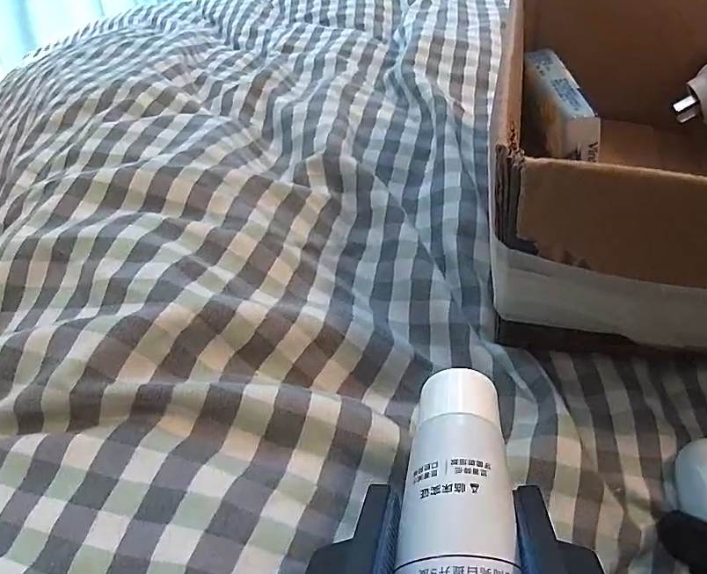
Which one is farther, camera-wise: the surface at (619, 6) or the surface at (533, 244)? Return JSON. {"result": "surface at (619, 6)"}
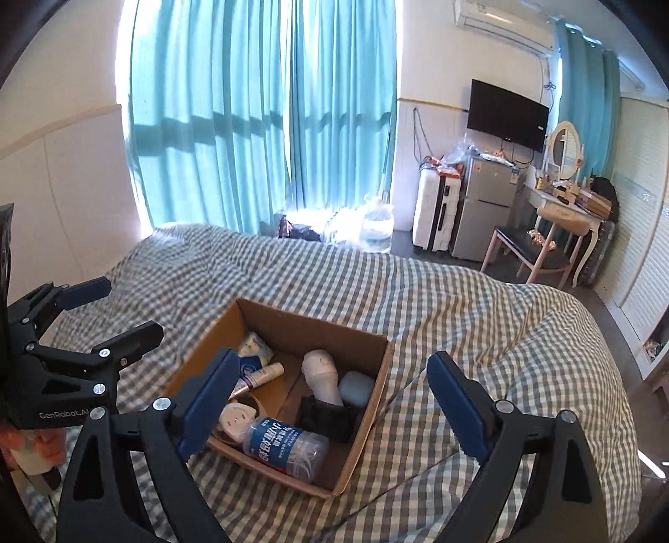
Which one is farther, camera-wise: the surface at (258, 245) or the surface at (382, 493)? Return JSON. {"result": "surface at (258, 245)"}
